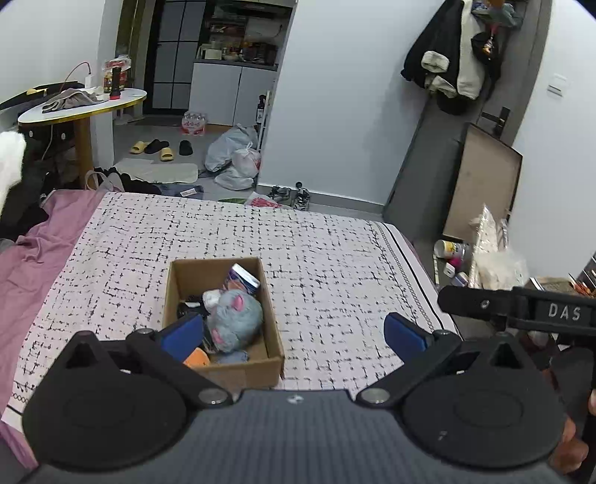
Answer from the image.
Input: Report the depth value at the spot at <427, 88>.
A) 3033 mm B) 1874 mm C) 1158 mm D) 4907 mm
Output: C) 1158 mm
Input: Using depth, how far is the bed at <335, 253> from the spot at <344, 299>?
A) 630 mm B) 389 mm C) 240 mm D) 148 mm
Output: D) 148 mm
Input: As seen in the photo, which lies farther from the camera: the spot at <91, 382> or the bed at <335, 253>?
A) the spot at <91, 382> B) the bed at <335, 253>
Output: B) the bed at <335, 253>
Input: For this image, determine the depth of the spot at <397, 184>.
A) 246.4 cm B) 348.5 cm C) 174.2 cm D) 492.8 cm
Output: C) 174.2 cm
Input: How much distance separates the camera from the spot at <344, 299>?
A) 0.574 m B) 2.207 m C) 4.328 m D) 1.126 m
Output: A) 0.574 m
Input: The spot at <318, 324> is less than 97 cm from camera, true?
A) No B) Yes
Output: B) Yes
